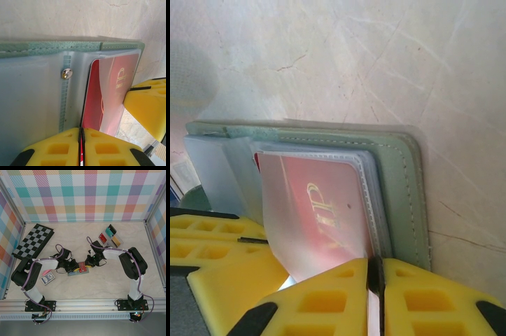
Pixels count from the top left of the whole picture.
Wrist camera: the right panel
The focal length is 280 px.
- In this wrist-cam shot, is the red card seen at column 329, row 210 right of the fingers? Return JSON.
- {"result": false}
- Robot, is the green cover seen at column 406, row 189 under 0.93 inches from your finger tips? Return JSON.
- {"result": false}
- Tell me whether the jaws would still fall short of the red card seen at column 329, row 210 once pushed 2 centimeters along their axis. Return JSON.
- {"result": false}
